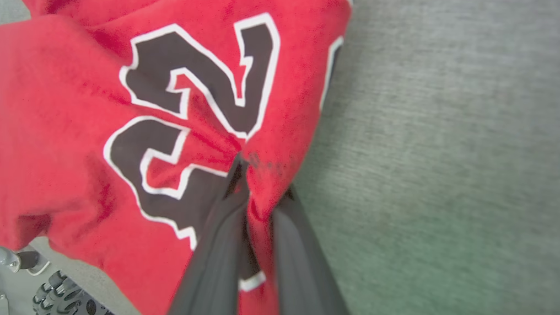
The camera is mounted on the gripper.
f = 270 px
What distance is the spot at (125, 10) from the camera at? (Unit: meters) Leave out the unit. 0.126
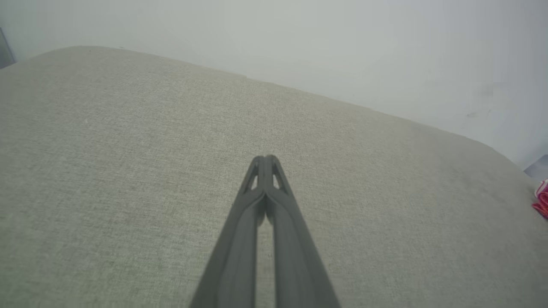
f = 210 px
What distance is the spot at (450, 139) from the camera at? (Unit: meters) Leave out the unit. 0.439
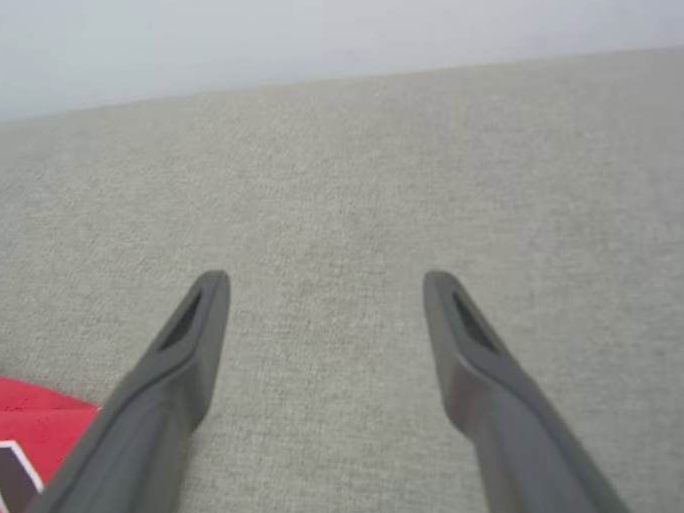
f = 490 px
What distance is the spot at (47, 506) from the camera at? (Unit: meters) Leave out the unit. 0.055
